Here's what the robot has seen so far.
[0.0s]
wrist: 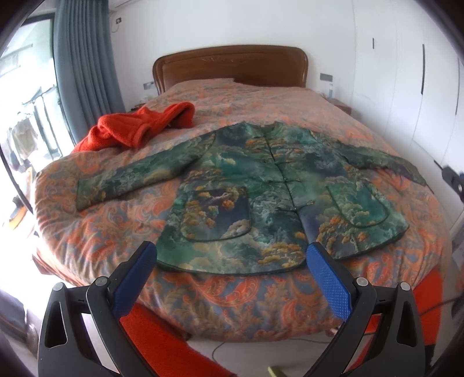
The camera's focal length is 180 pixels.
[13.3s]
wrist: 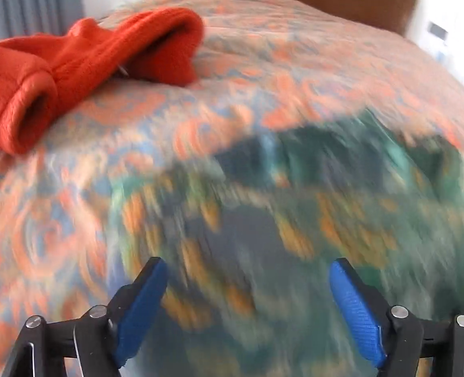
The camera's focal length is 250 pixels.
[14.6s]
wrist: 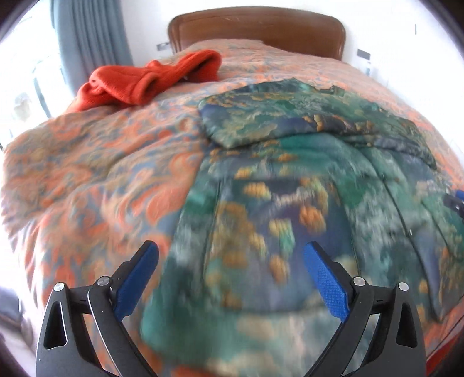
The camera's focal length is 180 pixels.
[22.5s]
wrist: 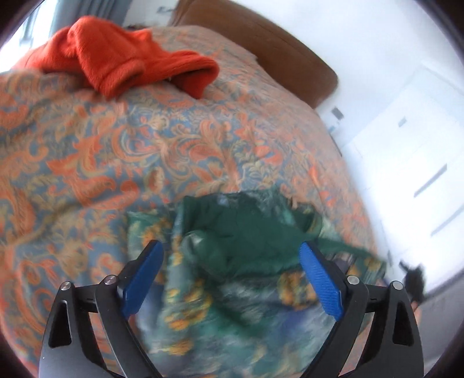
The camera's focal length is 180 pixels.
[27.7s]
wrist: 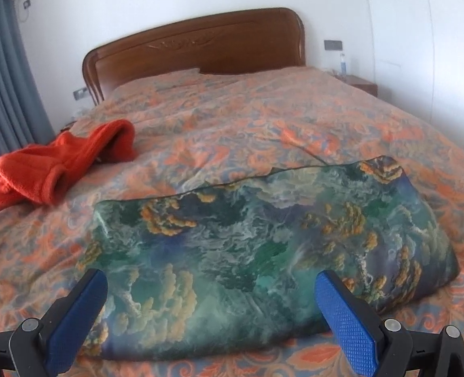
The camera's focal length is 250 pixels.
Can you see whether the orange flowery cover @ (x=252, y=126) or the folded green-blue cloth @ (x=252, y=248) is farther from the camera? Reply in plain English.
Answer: The orange flowery cover lies farther out.
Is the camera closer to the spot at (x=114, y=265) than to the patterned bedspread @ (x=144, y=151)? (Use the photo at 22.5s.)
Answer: Yes.
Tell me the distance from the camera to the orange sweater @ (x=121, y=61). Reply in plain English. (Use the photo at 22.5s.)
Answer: About 265 mm from the camera.
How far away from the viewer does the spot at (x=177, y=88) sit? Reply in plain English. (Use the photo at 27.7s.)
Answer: 1455 mm or so.
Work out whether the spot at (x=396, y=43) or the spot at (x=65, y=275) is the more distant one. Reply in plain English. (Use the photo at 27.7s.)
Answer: The spot at (x=396, y=43) is farther.
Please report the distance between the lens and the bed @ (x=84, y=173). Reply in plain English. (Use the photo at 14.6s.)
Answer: Approximately 249 mm.
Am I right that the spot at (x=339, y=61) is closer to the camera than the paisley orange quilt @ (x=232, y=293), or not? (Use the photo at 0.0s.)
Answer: No.
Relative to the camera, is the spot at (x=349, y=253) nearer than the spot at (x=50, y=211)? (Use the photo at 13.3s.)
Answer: Yes.
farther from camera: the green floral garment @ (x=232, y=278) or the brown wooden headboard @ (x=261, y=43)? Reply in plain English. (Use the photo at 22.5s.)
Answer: The brown wooden headboard, I'd say.
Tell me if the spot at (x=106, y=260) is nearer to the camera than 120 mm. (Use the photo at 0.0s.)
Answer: No.
